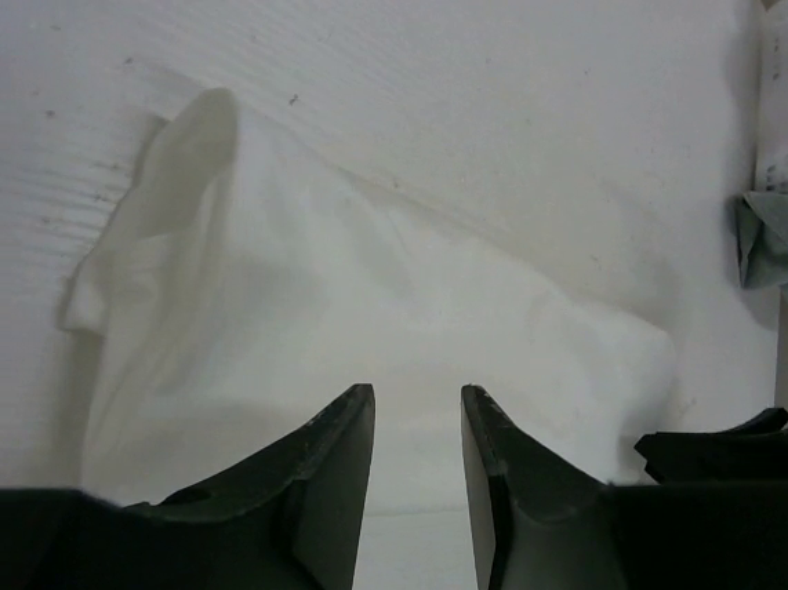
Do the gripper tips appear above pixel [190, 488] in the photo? Yes.
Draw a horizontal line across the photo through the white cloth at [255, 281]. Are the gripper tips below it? Yes.
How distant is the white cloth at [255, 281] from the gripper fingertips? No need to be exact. Around 8 centimetres.
